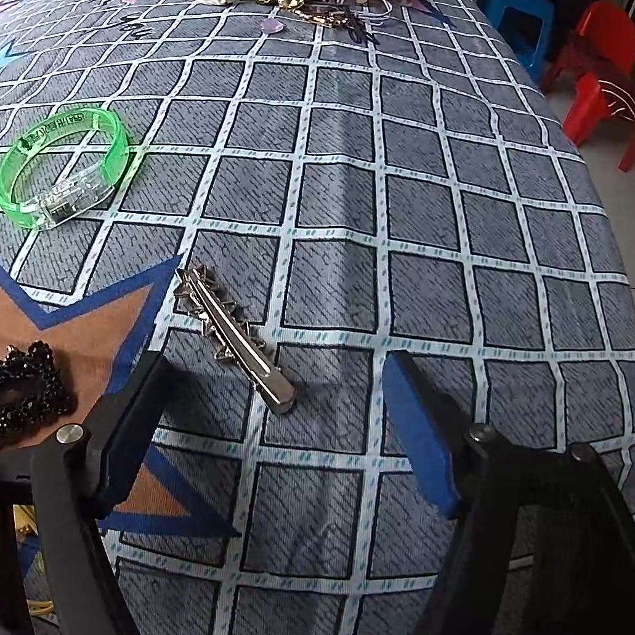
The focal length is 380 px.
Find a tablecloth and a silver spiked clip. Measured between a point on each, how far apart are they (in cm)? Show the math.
Tablecloth: at (408, 210), depth ≈ 15.8 cm
Silver spiked clip: at (233, 334), depth ≈ 12.5 cm
Gap across the image ≈ 8.6 cm
Depth gap = 15.8 - 12.5 = 3.3 cm
Total distance = sqrt(gap across the image^2 + depth gap^2) = sqrt(8.6^2 + 3.3^2) = 9.2 cm
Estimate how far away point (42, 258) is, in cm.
14.5
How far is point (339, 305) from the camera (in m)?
0.134
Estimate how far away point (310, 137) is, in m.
0.180
